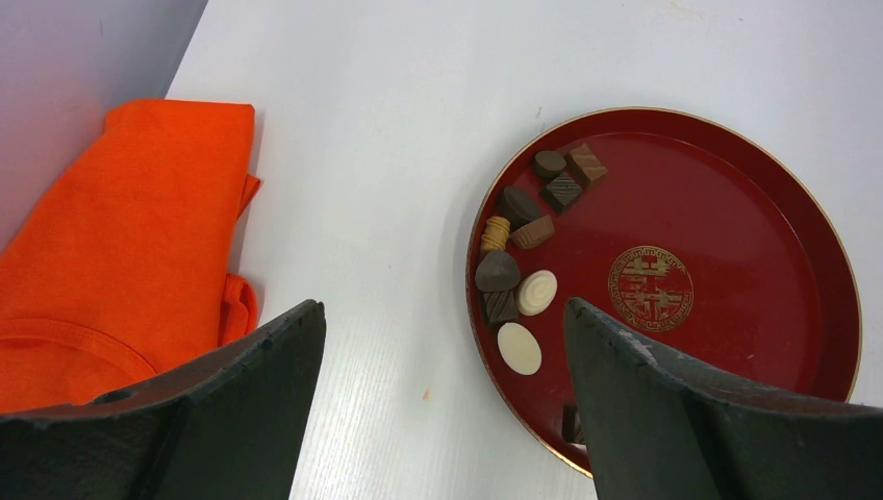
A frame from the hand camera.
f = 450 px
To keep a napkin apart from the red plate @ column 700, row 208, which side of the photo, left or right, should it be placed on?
left
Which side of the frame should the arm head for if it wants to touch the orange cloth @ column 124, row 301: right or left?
left
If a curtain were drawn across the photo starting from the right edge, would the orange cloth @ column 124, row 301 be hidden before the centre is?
no
